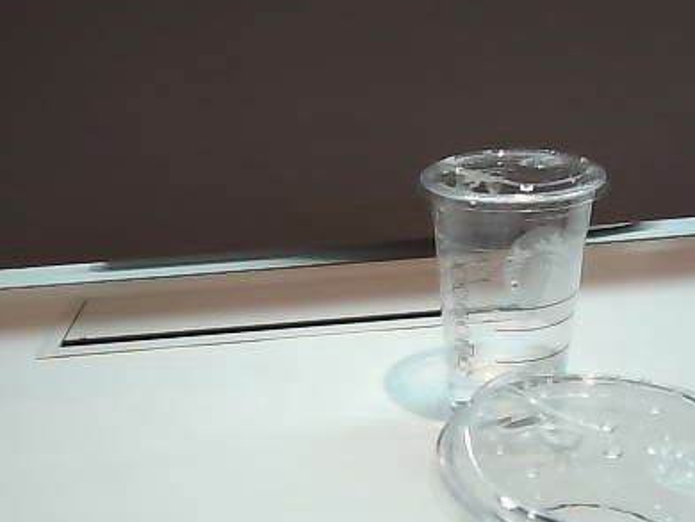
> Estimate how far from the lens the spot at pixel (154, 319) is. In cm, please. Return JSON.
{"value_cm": 64.5}
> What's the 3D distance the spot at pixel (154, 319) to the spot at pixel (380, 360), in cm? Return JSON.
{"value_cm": 20.0}
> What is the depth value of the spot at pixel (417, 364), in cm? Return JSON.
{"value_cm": 54.6}
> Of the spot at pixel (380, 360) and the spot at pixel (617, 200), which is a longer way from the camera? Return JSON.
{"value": "spot at pixel (617, 200)"}
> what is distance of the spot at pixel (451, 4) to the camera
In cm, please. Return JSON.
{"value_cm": 64.3}
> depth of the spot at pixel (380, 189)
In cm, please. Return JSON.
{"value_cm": 70.4}
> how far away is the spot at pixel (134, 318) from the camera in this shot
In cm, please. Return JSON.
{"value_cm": 64.7}
